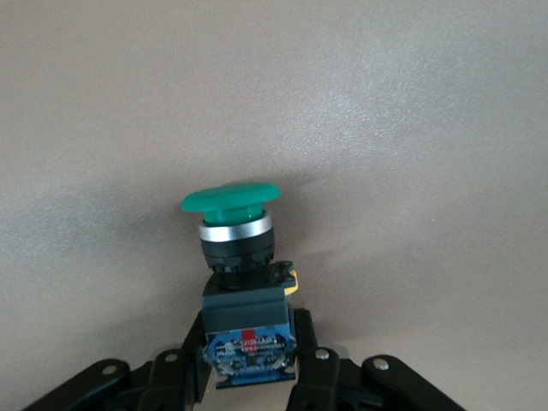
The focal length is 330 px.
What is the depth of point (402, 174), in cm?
14.8
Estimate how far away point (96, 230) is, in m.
0.15
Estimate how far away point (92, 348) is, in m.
0.16
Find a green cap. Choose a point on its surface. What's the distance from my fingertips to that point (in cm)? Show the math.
Where the fingertips would meet: at (254, 327), depth ~ 16.4 cm
Green cap: at (233, 205), depth ~ 12.9 cm
Forward = object depth - fingertip depth = 12.9 - 16.4 = -3.5 cm
Right of the fingertips ~ -0.6 cm
Down from the fingertips ~ -6.0 cm
Distance = sqrt(forward**2 + right**2 + down**2) = sqrt((-3.5)**2 + (-0.6)**2 + (-6.0)**2) = 7.0 cm
